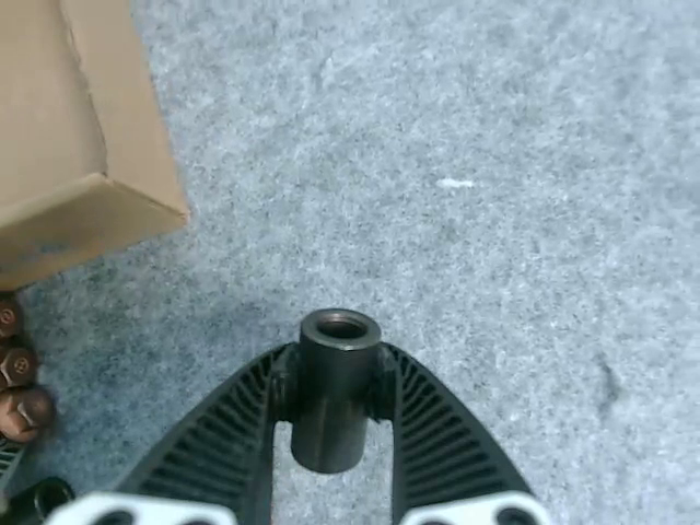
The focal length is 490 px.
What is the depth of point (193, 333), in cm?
18.3
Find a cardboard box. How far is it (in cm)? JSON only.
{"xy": [91, 185], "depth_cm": 13.5}
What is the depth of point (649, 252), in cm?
16.9
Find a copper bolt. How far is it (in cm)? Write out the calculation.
Location: (27, 410)
Edges: (27, 389), (27, 442)
Size in pixels = 442 - 389 = 53 px
True size ≈ 1.8 cm
Distance from the camera = focal length * true size / size in pixels = 490 * 1.8 / 53 = 16.6 cm
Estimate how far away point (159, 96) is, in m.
0.19
